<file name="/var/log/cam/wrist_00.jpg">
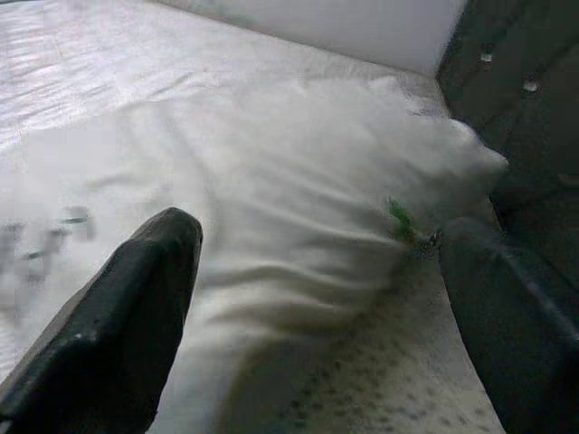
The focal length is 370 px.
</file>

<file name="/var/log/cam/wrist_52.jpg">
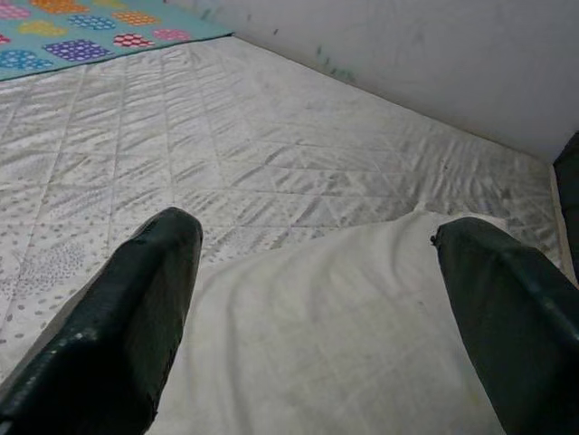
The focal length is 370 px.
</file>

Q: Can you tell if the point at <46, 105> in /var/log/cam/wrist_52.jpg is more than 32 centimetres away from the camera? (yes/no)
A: Yes
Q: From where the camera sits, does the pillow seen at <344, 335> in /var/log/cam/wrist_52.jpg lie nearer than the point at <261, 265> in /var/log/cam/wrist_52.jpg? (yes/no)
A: Yes
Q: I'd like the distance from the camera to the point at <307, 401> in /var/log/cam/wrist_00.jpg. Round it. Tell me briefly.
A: About 32 centimetres.
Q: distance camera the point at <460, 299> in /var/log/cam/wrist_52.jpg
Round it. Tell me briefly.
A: The point at <460, 299> in /var/log/cam/wrist_52.jpg sits about 9 centimetres away.
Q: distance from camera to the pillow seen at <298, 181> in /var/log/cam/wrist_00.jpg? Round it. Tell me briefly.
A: I'd say 29 centimetres.
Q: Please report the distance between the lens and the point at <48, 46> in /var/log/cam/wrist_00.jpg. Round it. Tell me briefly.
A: About 81 centimetres.
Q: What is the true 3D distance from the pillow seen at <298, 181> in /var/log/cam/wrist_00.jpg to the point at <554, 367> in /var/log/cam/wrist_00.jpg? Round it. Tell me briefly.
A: Straight line: 24 centimetres.
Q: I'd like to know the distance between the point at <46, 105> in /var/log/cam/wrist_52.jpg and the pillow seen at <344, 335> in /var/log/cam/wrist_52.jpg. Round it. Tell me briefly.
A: Roughly 80 centimetres in a straight line.
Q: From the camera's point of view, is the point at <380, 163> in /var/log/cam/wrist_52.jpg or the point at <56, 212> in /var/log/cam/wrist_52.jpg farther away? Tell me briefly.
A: The point at <380, 163> in /var/log/cam/wrist_52.jpg, it's more distant.
